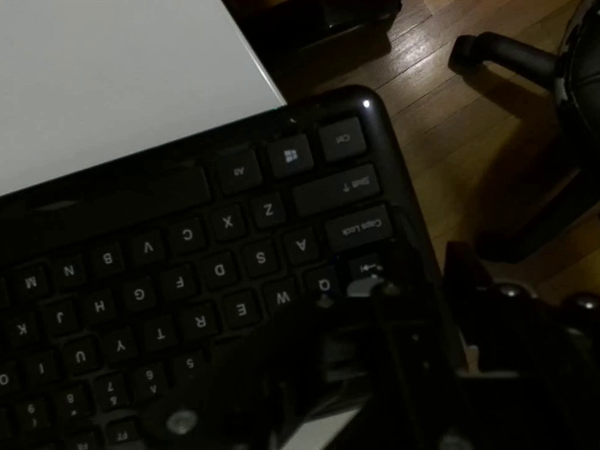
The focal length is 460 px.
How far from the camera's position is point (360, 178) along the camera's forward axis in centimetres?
19.8

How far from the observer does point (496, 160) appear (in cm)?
91.5

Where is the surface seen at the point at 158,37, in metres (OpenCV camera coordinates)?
(-0.067, -0.090, 0.227)

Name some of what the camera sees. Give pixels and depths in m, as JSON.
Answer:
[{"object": "keyboard", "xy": [140, 188], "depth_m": 0.213}]

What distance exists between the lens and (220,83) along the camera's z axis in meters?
0.224

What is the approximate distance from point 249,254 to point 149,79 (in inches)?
3.93

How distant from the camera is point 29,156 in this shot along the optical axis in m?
0.237

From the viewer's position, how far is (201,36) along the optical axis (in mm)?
224

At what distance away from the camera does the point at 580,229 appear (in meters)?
0.903

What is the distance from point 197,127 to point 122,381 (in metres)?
0.121

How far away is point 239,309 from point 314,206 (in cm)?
5.6

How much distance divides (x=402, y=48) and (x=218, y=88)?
808 millimetres

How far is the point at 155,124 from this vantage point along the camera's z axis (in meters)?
0.228

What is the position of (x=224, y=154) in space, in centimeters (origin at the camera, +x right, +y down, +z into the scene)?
(-3.4, -3.2, 20.9)

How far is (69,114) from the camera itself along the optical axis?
0.766 feet

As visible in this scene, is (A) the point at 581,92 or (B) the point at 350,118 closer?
(B) the point at 350,118

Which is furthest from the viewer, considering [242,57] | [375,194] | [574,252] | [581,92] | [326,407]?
[574,252]
